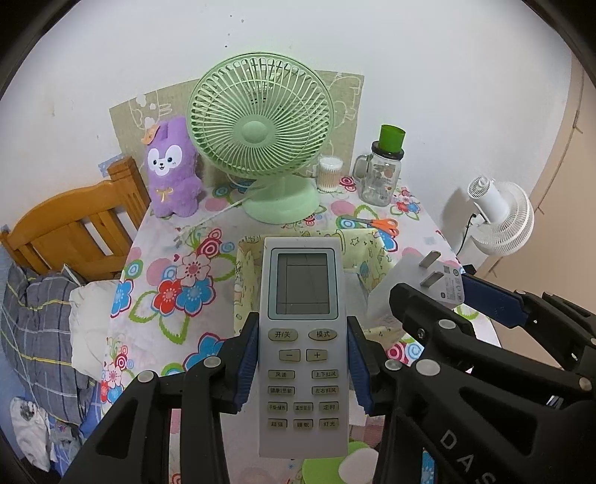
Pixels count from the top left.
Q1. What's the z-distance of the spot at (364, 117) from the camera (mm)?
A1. Maybe 470 millimetres.

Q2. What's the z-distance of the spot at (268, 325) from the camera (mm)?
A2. Maybe 108 millimetres.

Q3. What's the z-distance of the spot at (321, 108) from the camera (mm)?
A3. Maybe 261 millimetres.

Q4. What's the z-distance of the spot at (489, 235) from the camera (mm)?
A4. Maybe 577 millimetres.

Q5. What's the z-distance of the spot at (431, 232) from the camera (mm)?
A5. Maybe 465 millimetres.

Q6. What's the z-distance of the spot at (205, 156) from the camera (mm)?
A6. Maybe 326 millimetres.

